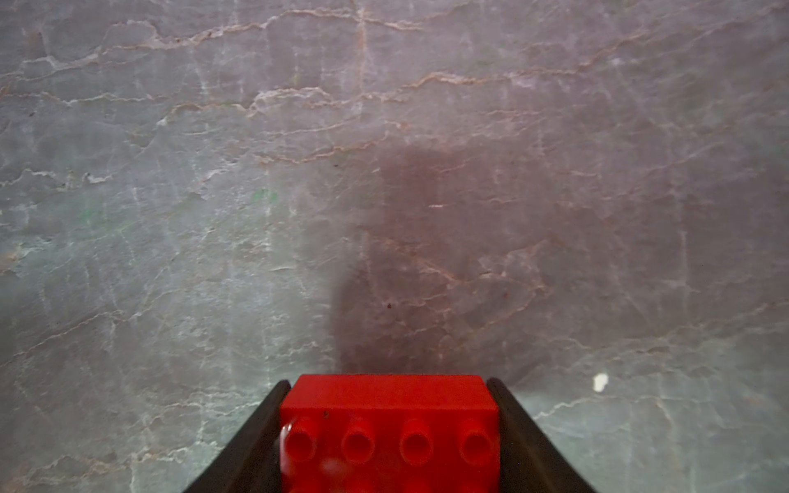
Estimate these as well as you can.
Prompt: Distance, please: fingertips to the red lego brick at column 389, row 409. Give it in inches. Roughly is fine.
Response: About 1 in

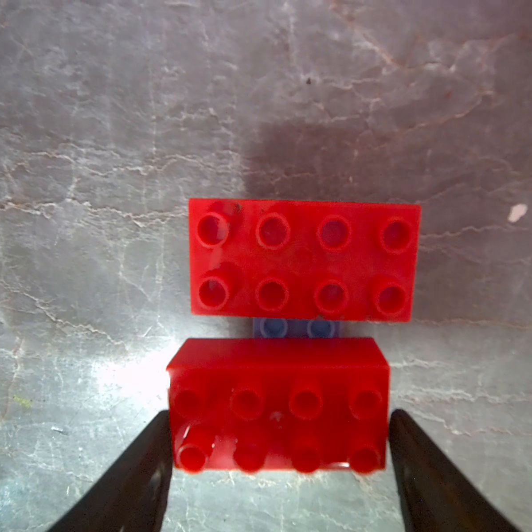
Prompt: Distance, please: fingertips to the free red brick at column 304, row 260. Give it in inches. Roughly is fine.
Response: About 2 in

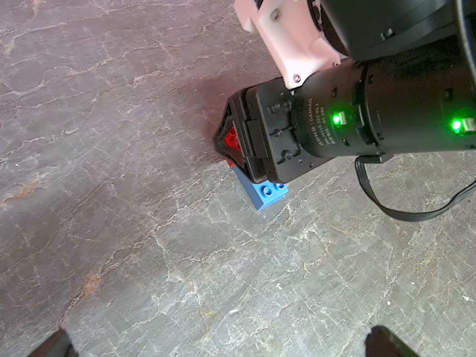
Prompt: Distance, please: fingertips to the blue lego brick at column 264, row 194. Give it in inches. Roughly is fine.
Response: About 8 in

